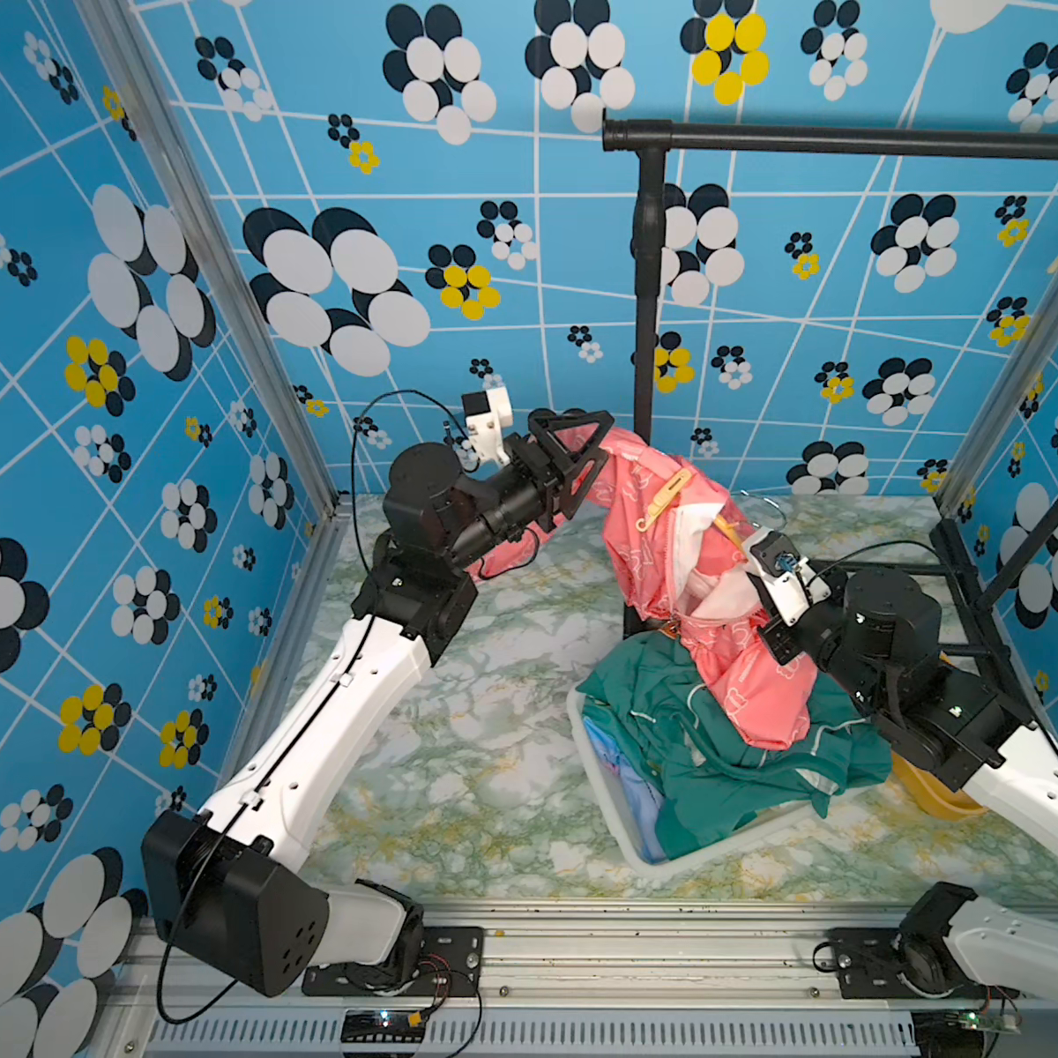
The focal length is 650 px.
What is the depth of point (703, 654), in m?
0.82
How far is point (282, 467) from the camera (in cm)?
112.4
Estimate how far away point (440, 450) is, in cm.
51.5
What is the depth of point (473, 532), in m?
0.57
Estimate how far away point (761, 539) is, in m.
0.60
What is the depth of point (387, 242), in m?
0.91
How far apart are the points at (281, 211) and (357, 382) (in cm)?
26.7
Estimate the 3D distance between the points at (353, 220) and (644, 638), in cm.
69.0
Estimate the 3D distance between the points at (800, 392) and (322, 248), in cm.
77.0
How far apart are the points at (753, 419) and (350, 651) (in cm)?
84.7
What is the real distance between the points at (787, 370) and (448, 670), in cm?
72.9
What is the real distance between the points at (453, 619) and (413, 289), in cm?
63.0
